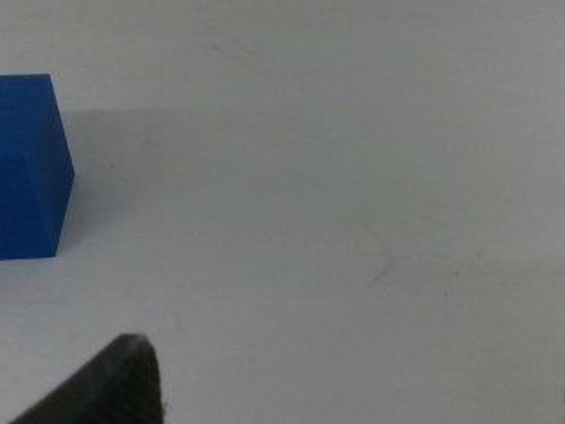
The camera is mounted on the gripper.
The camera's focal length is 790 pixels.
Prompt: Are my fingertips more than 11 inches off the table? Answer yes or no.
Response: No

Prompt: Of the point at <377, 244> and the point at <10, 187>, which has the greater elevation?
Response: The point at <10, 187>

